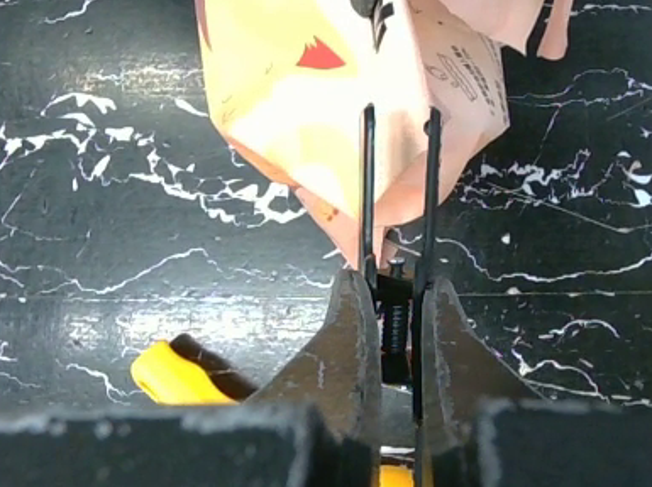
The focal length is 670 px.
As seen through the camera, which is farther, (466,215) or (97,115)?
(97,115)

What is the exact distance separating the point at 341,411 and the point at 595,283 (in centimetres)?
28.3

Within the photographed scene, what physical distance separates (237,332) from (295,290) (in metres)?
0.037

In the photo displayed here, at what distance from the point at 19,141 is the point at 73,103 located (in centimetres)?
3.5

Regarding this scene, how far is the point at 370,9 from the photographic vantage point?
0.193m

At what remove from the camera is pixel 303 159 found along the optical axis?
0.220 m

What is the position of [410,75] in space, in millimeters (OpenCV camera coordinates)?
(24, -47, 182)

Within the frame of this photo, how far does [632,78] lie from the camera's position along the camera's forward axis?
0.326 meters

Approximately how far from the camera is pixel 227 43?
0.865ft

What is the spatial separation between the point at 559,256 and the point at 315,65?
0.175m

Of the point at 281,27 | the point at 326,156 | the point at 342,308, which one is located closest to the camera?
the point at 342,308

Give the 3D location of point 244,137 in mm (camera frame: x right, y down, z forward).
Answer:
(-29, -38, 243)

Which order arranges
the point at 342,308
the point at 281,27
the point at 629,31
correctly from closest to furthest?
the point at 342,308 → the point at 281,27 → the point at 629,31

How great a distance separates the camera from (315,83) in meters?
0.222

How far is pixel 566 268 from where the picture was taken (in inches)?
12.95

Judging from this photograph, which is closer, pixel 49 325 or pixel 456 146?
pixel 456 146

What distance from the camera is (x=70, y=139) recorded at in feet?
1.208

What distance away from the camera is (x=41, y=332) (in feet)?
1.206

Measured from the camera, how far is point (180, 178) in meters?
0.359

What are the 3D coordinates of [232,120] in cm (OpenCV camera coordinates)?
(-3.4, -4.6, 25.2)

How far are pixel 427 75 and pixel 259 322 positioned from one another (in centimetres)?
17.1

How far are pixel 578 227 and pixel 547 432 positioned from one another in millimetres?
315

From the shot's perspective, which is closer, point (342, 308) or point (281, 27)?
point (342, 308)
